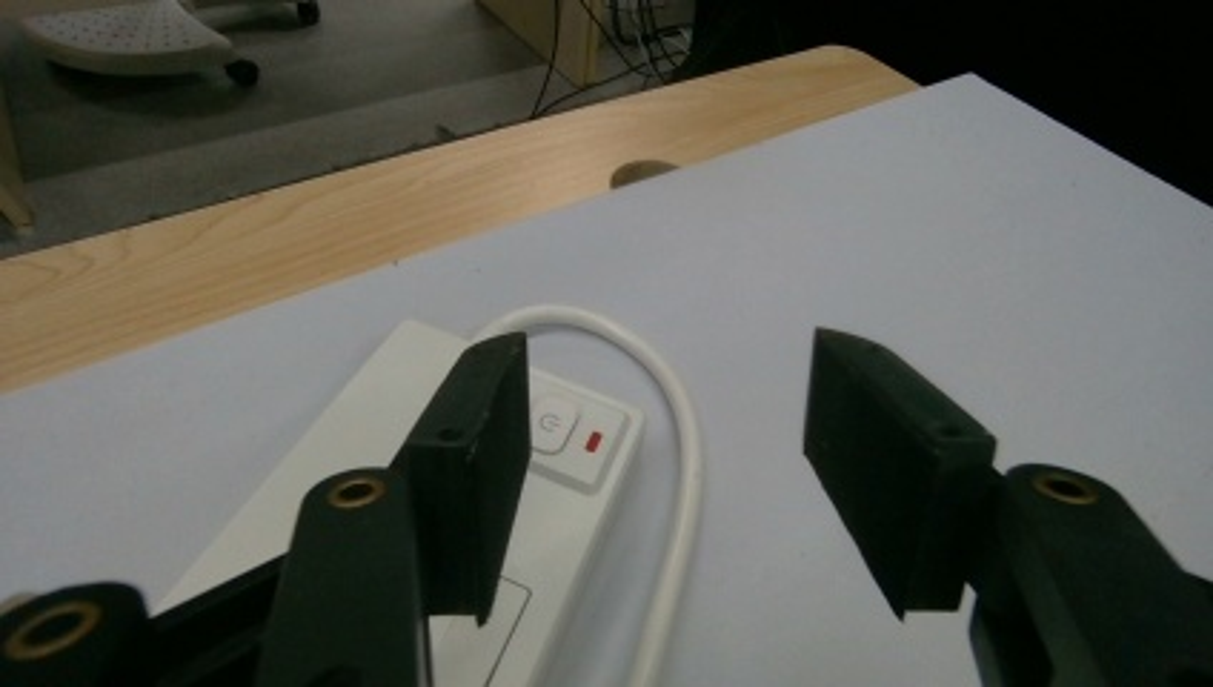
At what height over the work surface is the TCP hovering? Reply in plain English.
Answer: The tool tip's height over the work surface is 9 centimetres.
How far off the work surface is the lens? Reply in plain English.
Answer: The lens's height over the work surface is 18 centimetres.
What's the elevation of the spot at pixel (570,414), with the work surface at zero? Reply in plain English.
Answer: The spot at pixel (570,414) is 3 centimetres above the work surface.
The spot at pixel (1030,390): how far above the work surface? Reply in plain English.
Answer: Relative to the work surface, the height of the spot at pixel (1030,390) is 0 centimetres.
